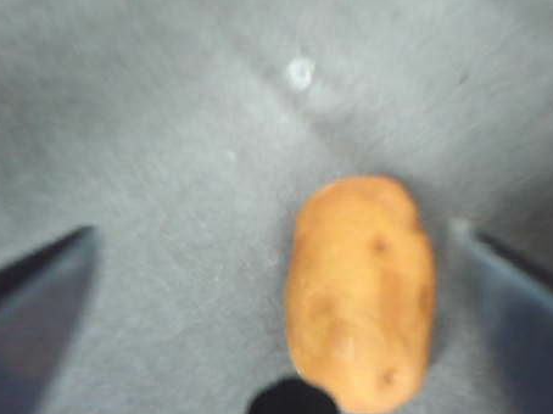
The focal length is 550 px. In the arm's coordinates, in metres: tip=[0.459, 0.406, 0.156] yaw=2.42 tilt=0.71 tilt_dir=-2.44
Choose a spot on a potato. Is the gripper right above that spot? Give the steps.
Potato: pixel (358, 290)
Spot straight below the gripper: (248, 274)
Gap right in the image ≈ 0.038 m
Gap up in the image ≈ -0.009 m
Image right, in the arm's axes = (cos(yaw), sin(yaw)) = (cos(2.42), sin(2.42)) = (-0.751, 0.661)
Image up, in the arm's axes = (-sin(yaw), cos(yaw)) = (-0.661, -0.751)
Move = gap right × image right + gap up × image up = 0.038 × (-0.751, 0.661) + (-0.009) × (-0.661, -0.751) = (-0.023, 0.032) m
Target = tip + move = (0.459, 0.406) + (-0.023, 0.032) = (0.436, 0.438) m
Length of the move = √((-0.023)² + 0.032²) = 0.039 m
Lined up (within 0.02 m)? 0.039 ≥ 0.02, so no
